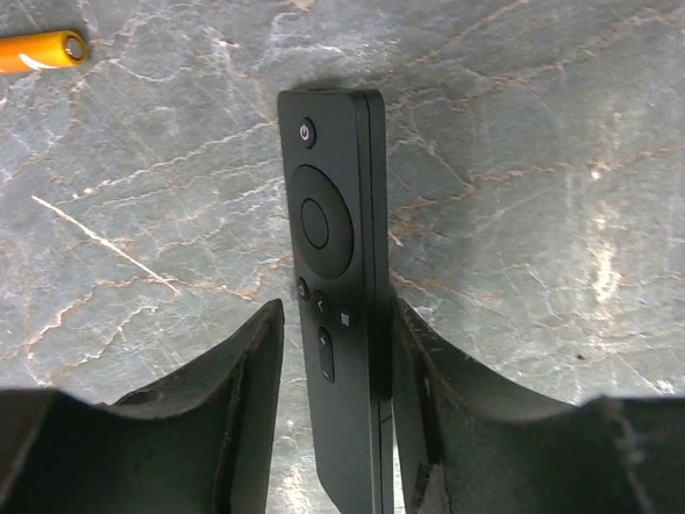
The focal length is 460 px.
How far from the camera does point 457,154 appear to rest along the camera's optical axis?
12.7cm

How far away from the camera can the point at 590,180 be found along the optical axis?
120 mm

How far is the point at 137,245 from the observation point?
0.17 m

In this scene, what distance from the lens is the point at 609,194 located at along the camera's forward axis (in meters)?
0.12

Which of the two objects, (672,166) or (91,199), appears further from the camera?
(91,199)

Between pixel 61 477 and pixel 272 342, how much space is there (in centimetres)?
9.1

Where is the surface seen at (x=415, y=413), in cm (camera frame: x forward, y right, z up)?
(10.1, 1.6, -3.5)

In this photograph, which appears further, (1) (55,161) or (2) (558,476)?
(1) (55,161)

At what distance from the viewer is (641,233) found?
122 mm

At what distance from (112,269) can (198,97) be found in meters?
0.08

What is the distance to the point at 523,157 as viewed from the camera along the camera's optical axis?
122mm

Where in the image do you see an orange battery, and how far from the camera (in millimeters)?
[27, 52], 139 millimeters

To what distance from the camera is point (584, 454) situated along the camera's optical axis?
3.9 centimetres

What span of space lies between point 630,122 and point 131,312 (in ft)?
0.60

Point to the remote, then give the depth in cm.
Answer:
[329,207], 12.2 cm

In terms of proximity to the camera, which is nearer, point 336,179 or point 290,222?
point 336,179

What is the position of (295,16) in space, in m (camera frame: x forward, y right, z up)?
(0.124, -0.013, 0.066)

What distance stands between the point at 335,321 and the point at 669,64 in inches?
4.18

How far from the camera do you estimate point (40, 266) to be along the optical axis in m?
0.19
